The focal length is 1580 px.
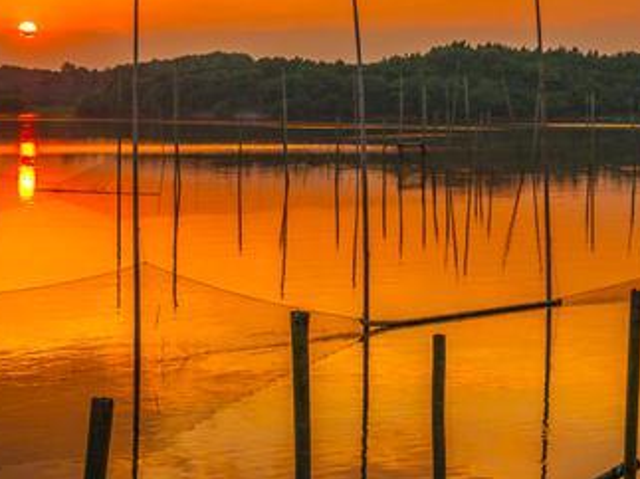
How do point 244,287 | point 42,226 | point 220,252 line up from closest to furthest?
point 244,287
point 220,252
point 42,226

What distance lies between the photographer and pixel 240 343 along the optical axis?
1515 cm

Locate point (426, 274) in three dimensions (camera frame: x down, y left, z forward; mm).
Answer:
(500, -1544, 22823)

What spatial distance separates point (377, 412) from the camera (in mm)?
12685

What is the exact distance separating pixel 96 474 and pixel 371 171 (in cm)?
4482

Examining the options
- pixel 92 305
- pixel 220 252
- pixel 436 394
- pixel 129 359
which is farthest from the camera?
pixel 220 252

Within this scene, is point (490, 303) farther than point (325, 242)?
No

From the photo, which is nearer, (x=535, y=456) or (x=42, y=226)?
(x=535, y=456)

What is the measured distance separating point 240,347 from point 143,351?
97 cm

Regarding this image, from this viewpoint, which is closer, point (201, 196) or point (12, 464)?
point (12, 464)

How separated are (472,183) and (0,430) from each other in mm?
30848

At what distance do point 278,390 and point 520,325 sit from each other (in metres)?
4.50

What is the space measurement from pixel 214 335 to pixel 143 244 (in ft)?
39.9

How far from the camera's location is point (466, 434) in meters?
12.1

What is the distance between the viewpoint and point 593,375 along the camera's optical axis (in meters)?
14.4

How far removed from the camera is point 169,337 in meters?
15.9

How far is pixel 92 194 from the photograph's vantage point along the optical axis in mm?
39110

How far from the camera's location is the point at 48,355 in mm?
14929

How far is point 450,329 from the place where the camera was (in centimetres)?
1677

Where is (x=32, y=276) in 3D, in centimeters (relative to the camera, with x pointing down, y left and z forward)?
(54, 422, 2323)

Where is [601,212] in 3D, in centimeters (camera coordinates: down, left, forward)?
(-57, -594, 3337)

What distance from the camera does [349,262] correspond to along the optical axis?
24.3 metres

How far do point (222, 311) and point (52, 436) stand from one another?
5618 mm
